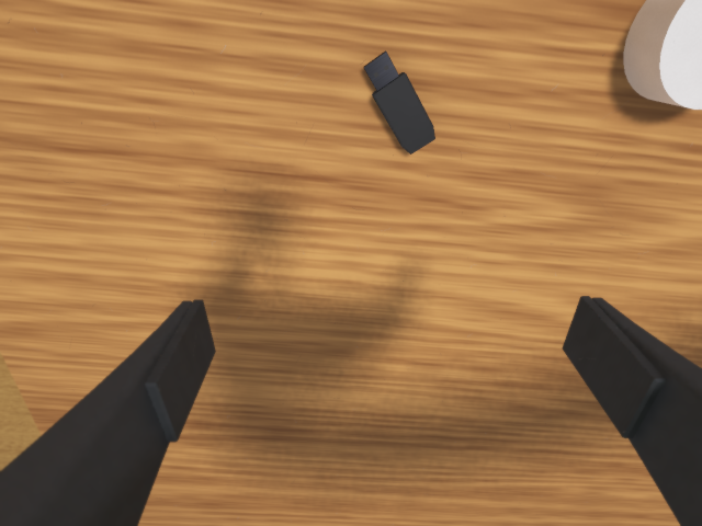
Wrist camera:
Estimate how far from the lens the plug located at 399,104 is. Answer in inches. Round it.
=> Close to 7 inches.
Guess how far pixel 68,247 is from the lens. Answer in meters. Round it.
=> Somewhere near 0.23 meters.
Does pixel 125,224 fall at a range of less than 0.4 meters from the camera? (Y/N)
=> Y
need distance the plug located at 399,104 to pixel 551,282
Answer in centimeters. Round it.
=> Around 15 centimeters, point to point.
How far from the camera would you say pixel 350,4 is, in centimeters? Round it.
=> The depth is 17 centimeters.
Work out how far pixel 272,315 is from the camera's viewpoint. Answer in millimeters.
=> Approximately 255 millimeters.
